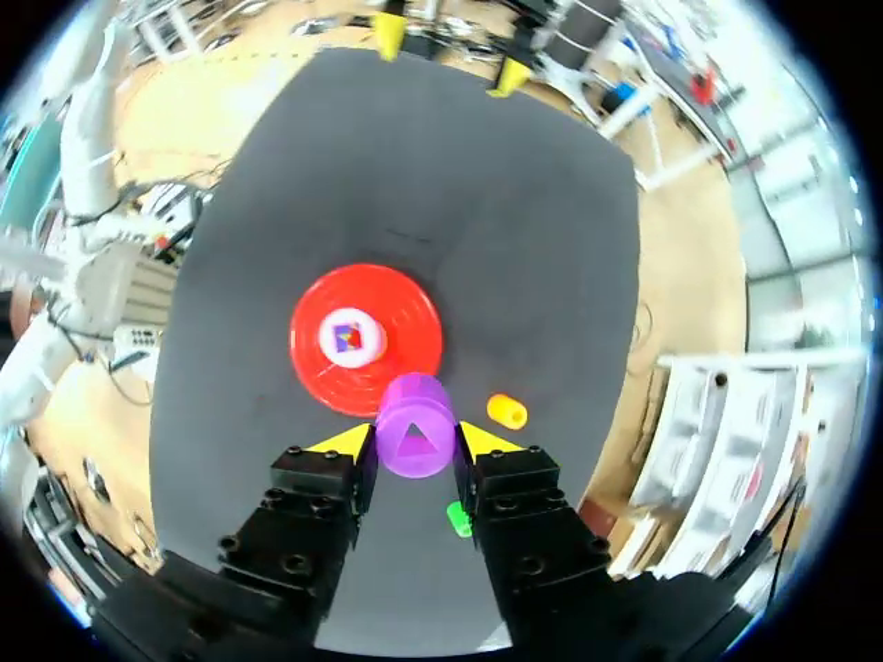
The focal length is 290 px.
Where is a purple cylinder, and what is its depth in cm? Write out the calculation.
Position in the image: (415, 424)
Edges: (375, 426), (454, 426)
Apparent size = 454 − 375 = 79 px
Real size ≈ 3.0 cm
Distance = focal length × real size / apparent size = 290 × 3.0 / 79 = 11.0 cm
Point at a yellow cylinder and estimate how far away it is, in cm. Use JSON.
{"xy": [507, 413], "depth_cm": 30.5}
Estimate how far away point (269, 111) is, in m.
0.326
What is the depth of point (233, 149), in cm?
102.3
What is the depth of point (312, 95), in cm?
33.5
